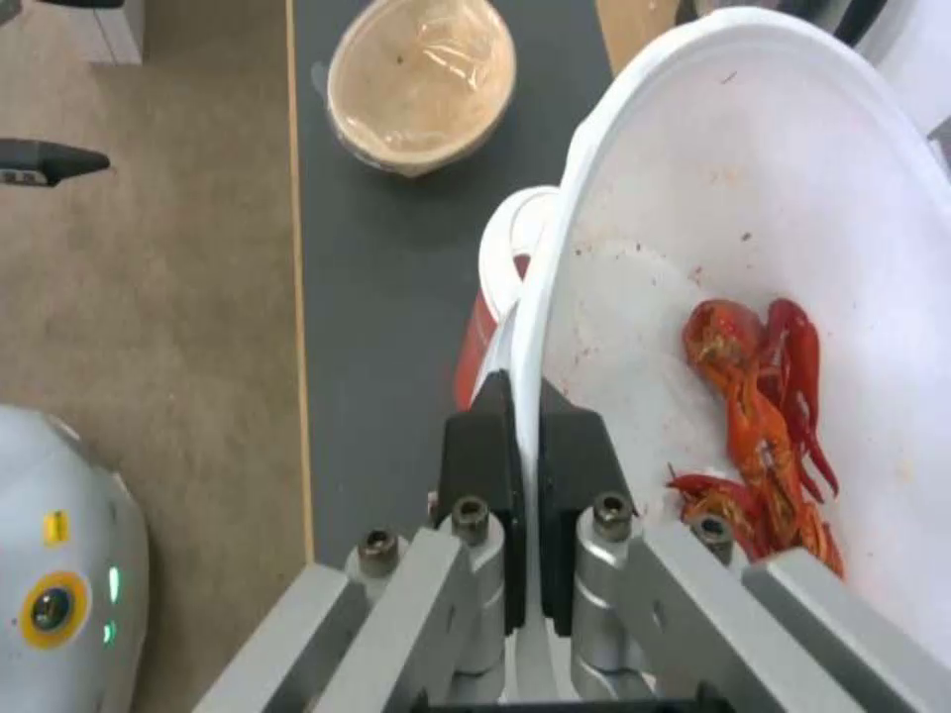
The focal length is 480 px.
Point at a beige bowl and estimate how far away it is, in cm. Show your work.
Pixel: (421, 82)
Edge pixels: (328, 88), (513, 88)
Apparent size = 513 - 328 = 185 px
Actual size ≈ 18.3 cm
Depth = focal length * actual size / apparent size = 480 * 18.3 / 185 = 47.5 cm
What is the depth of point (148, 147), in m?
1.282
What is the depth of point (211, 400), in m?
1.154
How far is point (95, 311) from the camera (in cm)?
114.1
